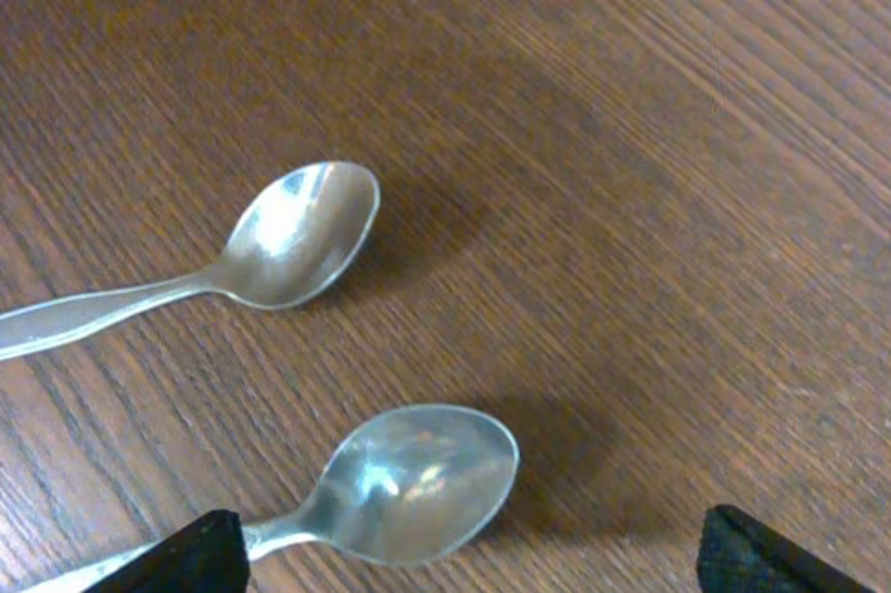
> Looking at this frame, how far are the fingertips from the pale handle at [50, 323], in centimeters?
about 10.1 centimeters
